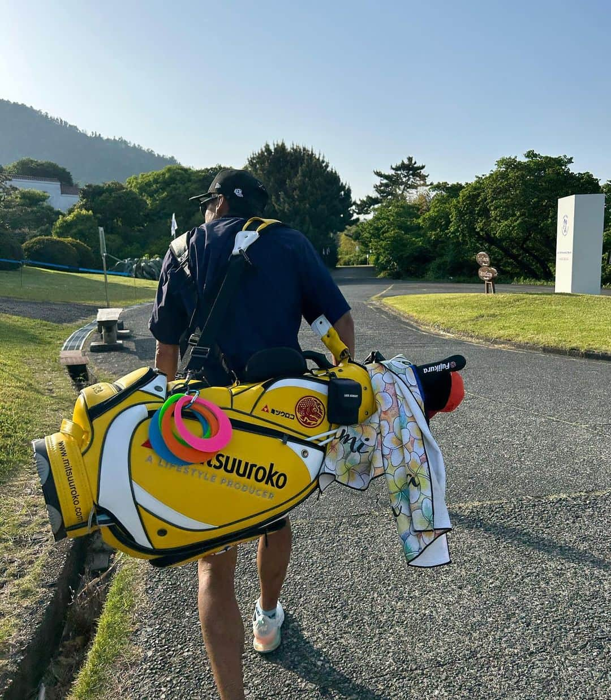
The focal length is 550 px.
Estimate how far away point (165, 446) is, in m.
1.452
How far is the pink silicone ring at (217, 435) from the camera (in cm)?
147.6
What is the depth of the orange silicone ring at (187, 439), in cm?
144.7
